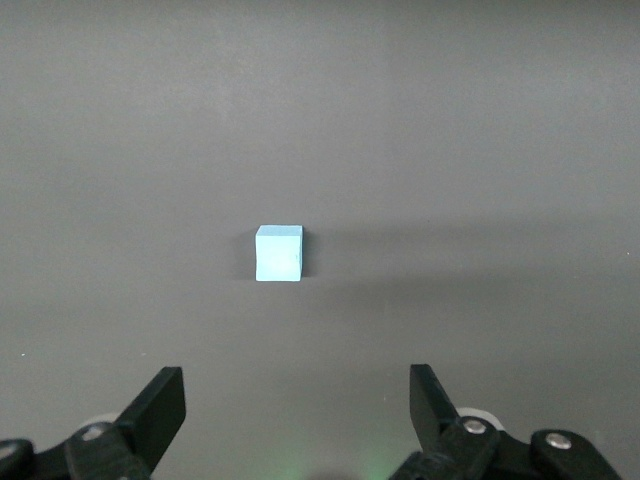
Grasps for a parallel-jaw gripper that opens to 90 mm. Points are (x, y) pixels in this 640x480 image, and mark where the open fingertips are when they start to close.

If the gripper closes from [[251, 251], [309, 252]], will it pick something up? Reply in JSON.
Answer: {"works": true}

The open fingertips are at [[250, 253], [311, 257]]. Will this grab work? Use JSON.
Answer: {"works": true}

